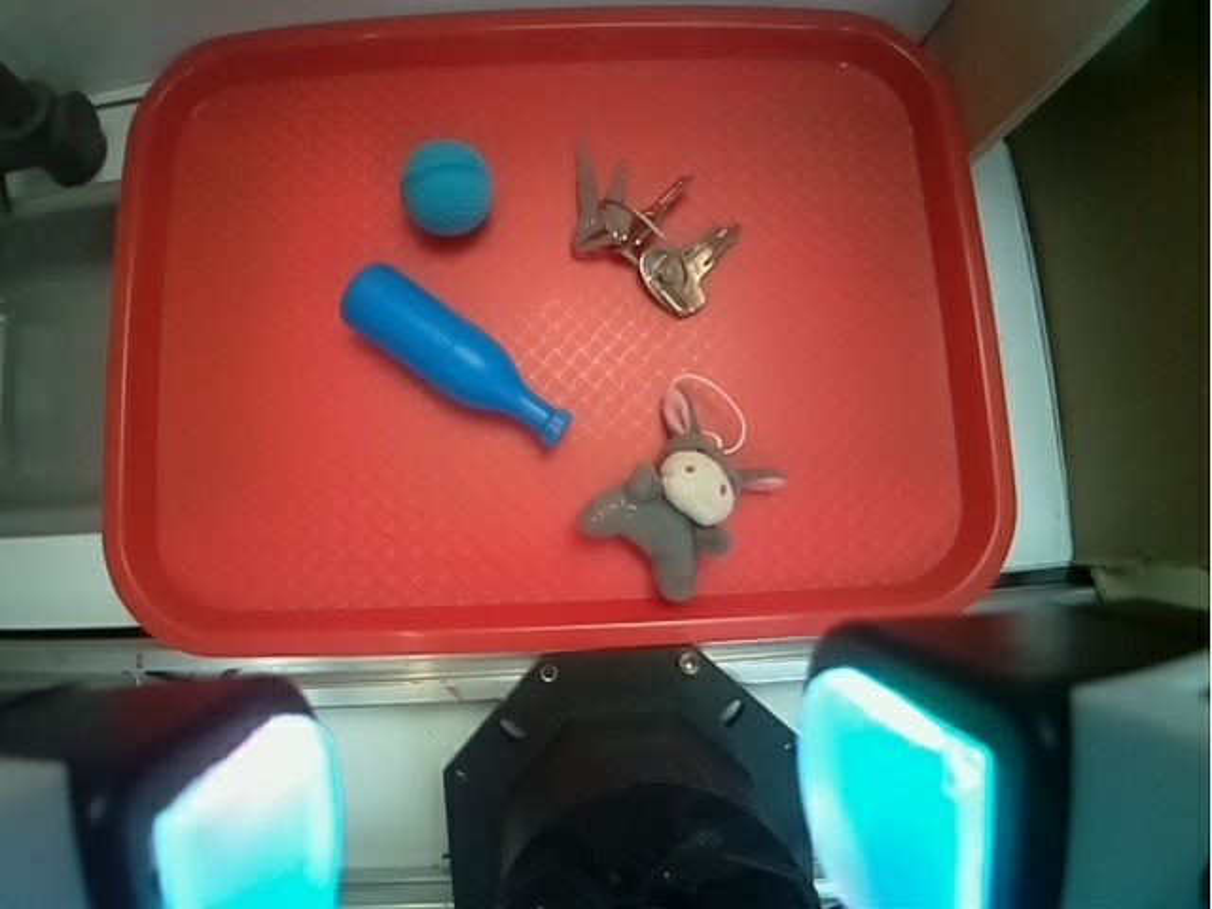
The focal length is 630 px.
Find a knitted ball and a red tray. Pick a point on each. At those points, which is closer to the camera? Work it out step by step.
Knitted ball: at (445, 186), depth ≈ 25.3 cm
Red tray: at (161, 343), depth ≈ 28.2 cm
Compare the depths: 25.3 < 28.2
Closer to the camera: knitted ball
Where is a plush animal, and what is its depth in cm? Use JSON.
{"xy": [677, 500], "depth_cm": 23.8}
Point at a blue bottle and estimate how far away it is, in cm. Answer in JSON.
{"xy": [445, 355], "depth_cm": 25.4}
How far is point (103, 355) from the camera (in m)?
0.288
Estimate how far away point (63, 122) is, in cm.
26.9
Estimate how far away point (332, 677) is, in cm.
27.2
